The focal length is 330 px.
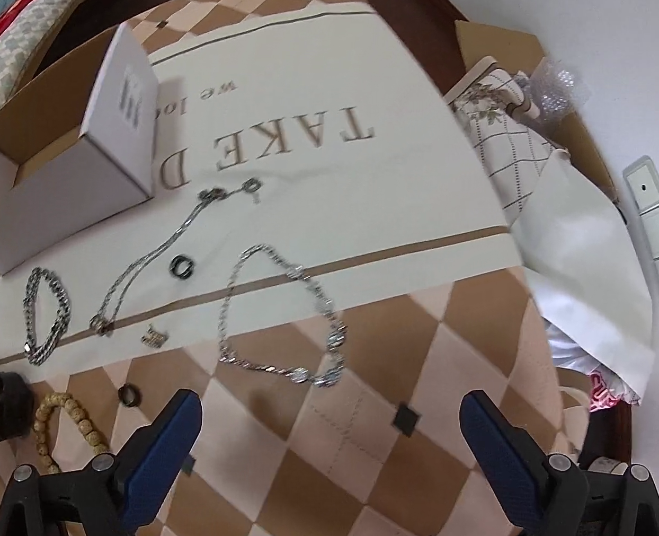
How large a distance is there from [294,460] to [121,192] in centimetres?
17.7

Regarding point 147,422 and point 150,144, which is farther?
point 150,144

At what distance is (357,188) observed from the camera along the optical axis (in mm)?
178

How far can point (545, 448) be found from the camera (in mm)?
137

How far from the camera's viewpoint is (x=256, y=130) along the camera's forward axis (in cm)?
19.0

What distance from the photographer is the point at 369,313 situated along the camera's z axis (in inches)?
6.31

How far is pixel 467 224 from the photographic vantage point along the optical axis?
0.565 ft

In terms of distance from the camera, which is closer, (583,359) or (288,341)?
(288,341)

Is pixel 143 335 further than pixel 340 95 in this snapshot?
No

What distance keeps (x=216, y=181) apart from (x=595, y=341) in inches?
21.04

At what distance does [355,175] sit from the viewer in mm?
180

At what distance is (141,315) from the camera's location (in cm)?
16.1

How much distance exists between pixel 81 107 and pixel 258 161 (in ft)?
0.597

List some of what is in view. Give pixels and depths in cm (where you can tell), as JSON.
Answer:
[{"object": "long silver necklace", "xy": [280, 317]}, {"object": "dark ring", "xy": [128, 395]}, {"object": "black ring", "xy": [183, 266]}, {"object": "small clasp", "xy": [152, 336], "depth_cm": 15.8}, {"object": "thin chain", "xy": [158, 254]}]

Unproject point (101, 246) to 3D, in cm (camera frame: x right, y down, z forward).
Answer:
(-14.6, -1.8, 17.3)

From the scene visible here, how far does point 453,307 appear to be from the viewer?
0.160 m

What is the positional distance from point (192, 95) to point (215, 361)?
18.7cm

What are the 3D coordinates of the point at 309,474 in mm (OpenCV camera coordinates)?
(-10, 102, 139)
